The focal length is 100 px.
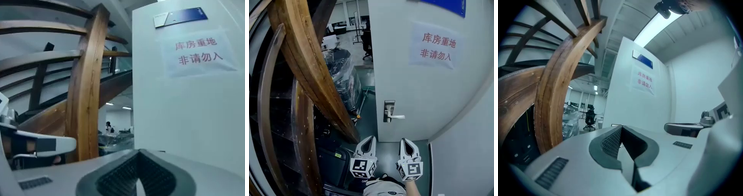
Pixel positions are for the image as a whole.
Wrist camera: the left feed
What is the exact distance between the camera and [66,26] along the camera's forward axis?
52.0 cm

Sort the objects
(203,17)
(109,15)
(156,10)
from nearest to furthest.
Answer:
1. (203,17)
2. (156,10)
3. (109,15)

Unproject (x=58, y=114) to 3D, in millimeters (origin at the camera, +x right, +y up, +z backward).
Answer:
(-388, -95, -553)

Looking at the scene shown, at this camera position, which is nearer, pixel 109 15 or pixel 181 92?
pixel 181 92

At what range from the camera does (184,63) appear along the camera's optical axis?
330mm

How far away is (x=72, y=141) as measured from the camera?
166 mm

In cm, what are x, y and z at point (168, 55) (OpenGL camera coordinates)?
(19.1, 18.0, -37.0)

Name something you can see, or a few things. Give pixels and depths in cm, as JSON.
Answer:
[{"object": "door", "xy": [211, 106], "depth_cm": 25.3}]

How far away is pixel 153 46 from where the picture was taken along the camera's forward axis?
0.42 m

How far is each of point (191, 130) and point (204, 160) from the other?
116 millimetres

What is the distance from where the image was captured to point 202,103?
10.69 inches

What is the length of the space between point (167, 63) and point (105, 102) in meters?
0.70

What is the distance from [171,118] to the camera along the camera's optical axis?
322 mm

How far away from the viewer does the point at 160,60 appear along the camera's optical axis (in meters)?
0.39

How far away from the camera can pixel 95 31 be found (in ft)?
2.22

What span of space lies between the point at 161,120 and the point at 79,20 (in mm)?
2031

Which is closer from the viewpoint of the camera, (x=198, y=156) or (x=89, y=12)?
(x=198, y=156)

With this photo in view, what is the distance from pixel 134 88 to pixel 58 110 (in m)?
0.47
